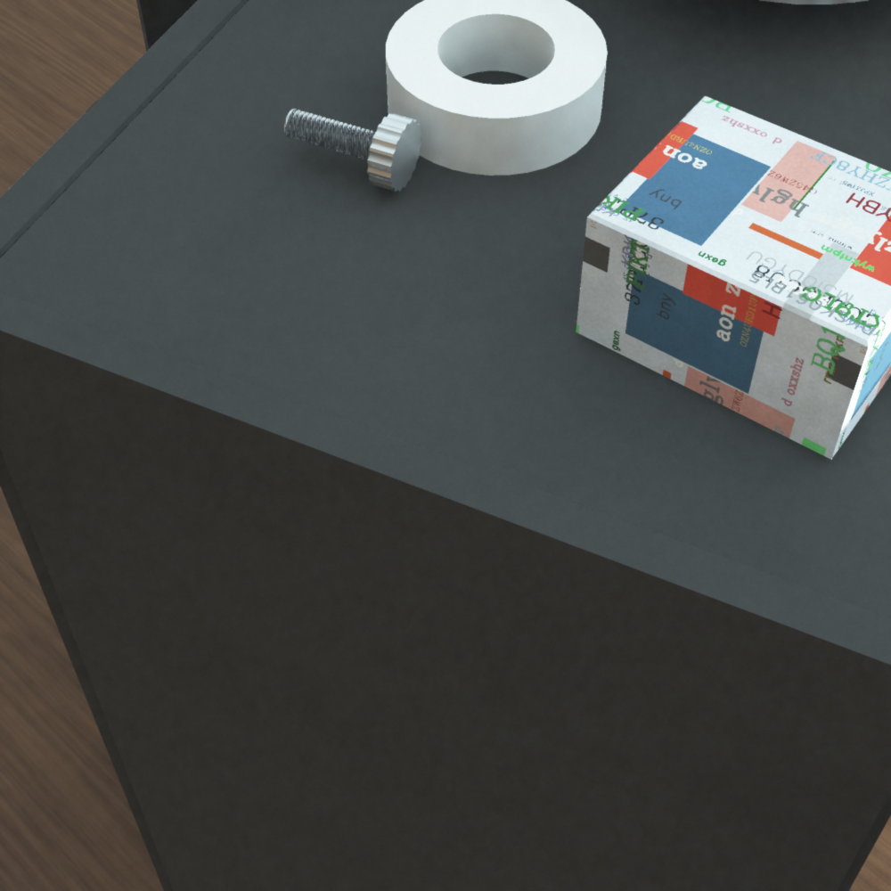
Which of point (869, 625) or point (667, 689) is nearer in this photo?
point (869, 625)

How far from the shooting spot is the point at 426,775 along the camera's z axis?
42.6cm

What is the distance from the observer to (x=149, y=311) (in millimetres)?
351

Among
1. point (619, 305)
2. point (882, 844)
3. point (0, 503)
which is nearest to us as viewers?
point (619, 305)

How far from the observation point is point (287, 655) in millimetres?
408

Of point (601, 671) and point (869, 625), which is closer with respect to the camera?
point (869, 625)

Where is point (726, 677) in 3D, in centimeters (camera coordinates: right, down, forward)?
(6.2, 5.2, 31.7)

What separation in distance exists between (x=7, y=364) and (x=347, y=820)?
0.677 ft

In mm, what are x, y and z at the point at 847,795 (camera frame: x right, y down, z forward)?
(93, 81, 330)

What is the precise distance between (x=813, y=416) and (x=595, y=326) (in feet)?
0.185

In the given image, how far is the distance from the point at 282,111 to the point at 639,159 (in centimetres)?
10.0

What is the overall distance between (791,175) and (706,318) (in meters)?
0.040

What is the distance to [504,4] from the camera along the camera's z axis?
400 millimetres

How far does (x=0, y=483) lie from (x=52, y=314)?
0.094 m

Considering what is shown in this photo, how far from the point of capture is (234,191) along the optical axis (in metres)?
0.379

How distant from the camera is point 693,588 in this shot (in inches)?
11.76

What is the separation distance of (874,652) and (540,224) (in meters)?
0.143

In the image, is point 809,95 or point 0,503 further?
point 0,503

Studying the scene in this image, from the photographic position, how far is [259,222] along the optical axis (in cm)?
37.2

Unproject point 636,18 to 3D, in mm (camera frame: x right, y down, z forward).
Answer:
(57, -128, 428)

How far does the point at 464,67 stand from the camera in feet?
1.339

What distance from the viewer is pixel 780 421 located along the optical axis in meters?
0.322

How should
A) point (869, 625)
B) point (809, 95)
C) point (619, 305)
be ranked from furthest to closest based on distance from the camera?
point (809, 95), point (619, 305), point (869, 625)
